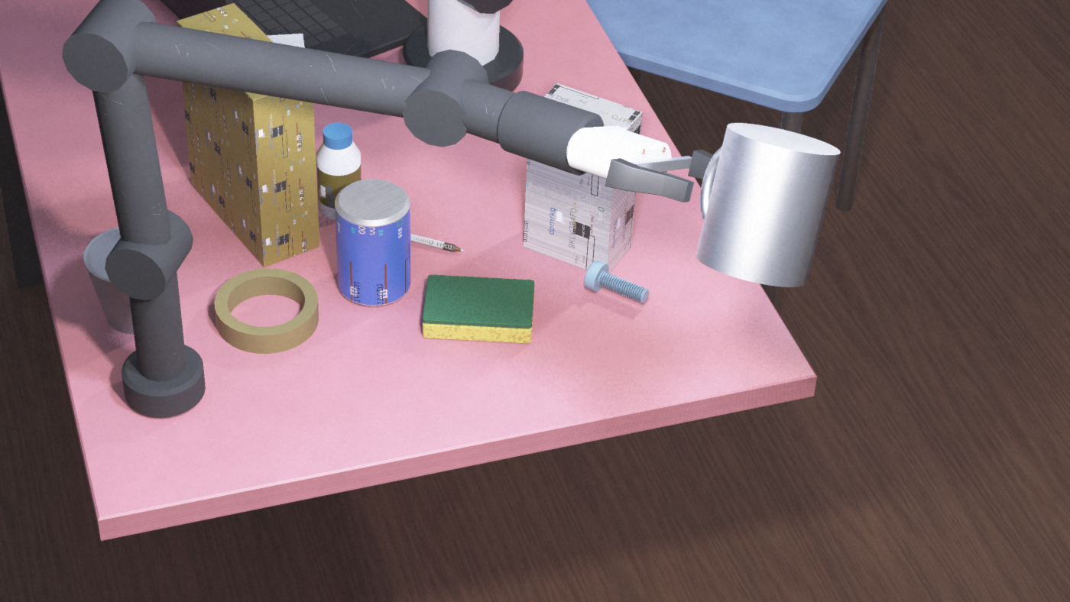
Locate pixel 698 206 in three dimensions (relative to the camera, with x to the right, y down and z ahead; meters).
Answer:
(0.175, -0.101, 2.225)

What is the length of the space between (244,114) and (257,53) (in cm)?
29.6

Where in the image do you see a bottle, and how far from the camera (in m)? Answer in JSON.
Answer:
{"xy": [336, 165], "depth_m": 2.142}

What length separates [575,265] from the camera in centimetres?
214.1

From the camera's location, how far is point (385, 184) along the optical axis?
2.06 meters

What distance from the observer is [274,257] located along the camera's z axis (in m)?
2.12

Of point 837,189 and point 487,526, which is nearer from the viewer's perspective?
point 487,526

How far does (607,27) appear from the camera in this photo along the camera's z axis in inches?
114.18

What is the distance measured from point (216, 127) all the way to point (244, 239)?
4.80 inches

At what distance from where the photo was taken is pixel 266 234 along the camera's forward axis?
209.8 cm

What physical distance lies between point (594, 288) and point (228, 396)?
0.39m

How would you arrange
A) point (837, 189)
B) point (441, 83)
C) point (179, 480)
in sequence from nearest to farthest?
point (441, 83)
point (179, 480)
point (837, 189)

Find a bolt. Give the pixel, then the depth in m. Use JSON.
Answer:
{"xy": [612, 283], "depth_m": 2.094}

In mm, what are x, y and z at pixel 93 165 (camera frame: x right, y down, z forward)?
(-476, -146, 2244)

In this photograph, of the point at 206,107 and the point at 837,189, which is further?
the point at 837,189

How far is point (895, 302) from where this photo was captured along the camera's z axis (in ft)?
10.44

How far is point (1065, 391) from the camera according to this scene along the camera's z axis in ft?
9.98

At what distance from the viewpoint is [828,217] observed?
10.948 feet

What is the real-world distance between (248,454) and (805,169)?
629mm
